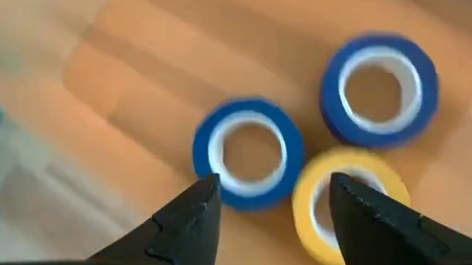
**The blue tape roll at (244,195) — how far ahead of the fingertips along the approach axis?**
6.5 cm

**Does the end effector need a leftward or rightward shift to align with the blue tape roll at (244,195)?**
Left

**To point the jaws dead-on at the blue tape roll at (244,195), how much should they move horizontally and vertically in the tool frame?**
1.1 cm to the left and 4.4 cm down

